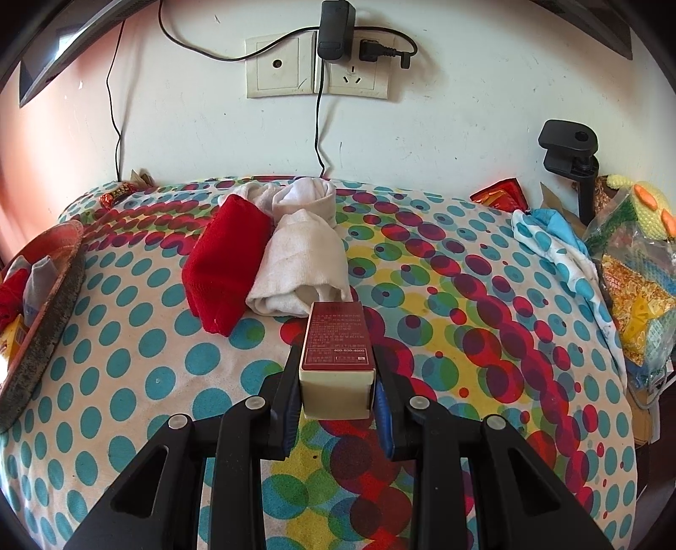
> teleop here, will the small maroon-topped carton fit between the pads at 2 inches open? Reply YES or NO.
YES
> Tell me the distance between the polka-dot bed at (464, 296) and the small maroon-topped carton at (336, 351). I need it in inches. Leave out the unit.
5.2
